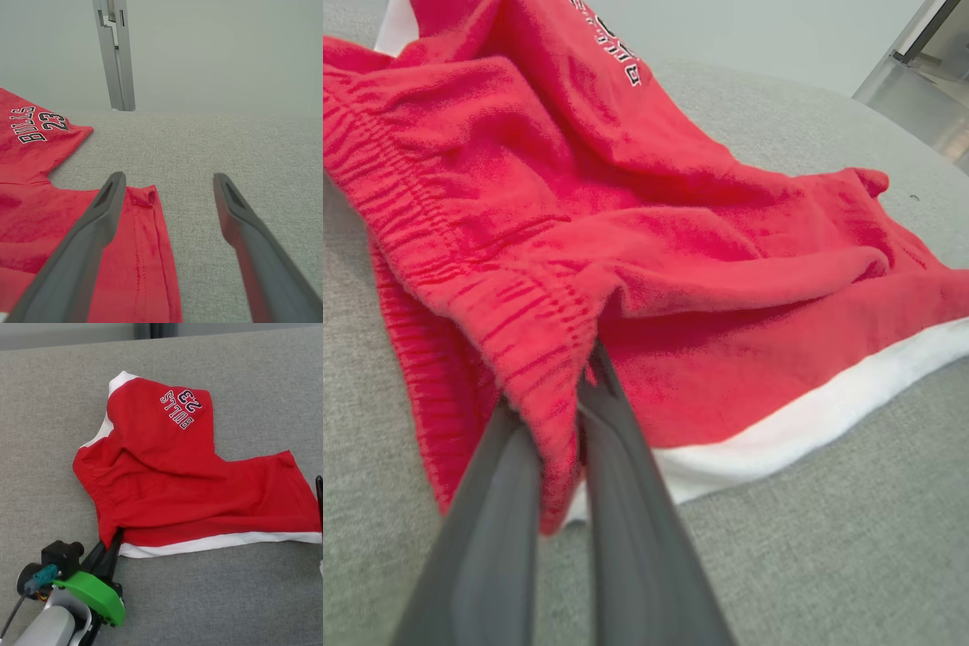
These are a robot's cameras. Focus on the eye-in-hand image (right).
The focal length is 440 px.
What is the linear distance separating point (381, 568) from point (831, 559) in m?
0.126

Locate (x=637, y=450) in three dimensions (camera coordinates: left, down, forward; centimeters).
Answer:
(0.2, 2.1, 7.4)

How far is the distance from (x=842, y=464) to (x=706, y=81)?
32.2 centimetres

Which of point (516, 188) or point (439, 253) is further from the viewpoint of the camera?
point (516, 188)

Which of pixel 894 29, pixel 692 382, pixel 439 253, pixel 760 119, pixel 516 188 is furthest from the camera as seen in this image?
pixel 894 29

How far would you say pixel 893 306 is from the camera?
215 millimetres

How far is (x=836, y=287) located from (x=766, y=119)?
21.6 centimetres

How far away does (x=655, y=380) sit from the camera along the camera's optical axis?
147mm

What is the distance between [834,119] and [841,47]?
0.641 m

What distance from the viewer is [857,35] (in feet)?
3.073

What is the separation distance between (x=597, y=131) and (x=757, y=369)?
109 millimetres

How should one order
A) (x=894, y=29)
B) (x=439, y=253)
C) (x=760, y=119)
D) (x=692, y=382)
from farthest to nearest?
1. (x=894, y=29)
2. (x=760, y=119)
3. (x=692, y=382)
4. (x=439, y=253)

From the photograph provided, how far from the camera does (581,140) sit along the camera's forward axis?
0.567ft

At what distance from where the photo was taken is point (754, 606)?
123 mm

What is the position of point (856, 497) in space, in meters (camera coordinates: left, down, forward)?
(-0.068, 0.057, 0.161)

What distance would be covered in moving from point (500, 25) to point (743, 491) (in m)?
0.181

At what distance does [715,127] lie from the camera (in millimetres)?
295

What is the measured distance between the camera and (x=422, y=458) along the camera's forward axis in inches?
3.84

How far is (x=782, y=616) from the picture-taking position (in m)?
0.126

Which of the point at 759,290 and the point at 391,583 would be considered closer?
the point at 391,583

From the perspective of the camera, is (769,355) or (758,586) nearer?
(758,586)

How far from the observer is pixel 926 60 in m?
3.399

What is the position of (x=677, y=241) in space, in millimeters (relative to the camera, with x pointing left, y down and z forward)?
(-11, -29, 164)
